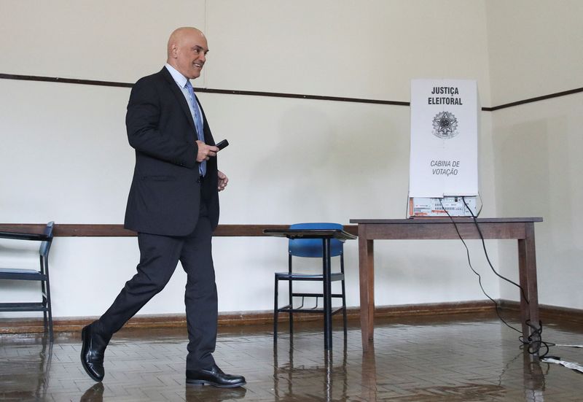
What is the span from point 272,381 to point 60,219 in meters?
3.02

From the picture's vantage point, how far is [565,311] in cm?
591

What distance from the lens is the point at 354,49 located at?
6.52 meters

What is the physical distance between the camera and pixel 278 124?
6.17 meters

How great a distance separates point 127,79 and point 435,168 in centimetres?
301

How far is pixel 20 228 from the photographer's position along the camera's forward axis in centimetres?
532

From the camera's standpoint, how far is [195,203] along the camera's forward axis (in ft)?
9.98

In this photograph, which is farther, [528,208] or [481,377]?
[528,208]

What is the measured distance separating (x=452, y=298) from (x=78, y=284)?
376cm

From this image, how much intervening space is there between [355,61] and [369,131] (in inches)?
28.9

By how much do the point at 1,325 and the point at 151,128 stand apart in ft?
10.2

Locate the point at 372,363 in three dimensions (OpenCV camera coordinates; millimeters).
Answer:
(479, 959, 3740)

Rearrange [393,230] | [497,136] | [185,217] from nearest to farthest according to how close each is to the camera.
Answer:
[185,217] → [393,230] → [497,136]

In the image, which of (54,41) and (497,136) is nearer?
(54,41)

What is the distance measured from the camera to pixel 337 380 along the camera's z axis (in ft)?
10.7

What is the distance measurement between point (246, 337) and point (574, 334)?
2.57m

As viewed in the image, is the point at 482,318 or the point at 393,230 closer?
the point at 393,230

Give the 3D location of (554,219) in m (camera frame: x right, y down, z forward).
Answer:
(2.55, 0.18, 6.14)

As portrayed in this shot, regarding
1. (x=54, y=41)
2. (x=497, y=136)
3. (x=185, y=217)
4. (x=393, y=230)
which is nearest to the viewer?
(x=185, y=217)

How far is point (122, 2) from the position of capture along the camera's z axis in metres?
5.77

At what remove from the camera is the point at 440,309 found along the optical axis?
6586 mm

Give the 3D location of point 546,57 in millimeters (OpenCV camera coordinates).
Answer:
(2517, -1415, 6246)

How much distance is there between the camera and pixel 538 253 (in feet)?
20.6
